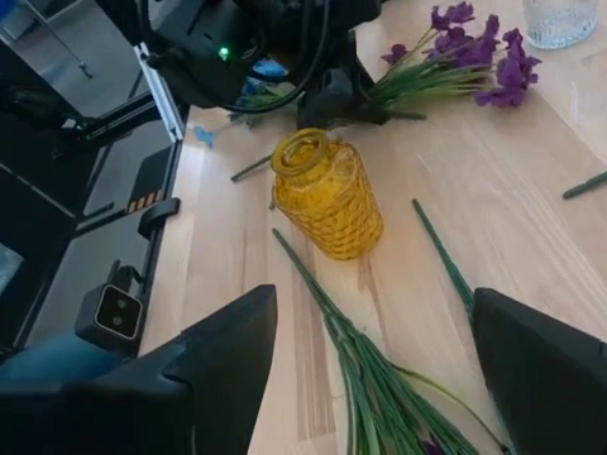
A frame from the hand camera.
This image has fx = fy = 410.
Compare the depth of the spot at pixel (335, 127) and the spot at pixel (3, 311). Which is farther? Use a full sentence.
Comparing the spot at pixel (335, 127) with the spot at pixel (3, 311), the object at greater depth is the spot at pixel (3, 311).

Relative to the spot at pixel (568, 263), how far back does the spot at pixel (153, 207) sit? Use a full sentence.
The depth of the spot at pixel (153, 207) exceeds that of the spot at pixel (568, 263) by 26.7cm.

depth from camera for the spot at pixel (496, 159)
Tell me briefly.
The spot at pixel (496, 159) is at a depth of 32.8cm.

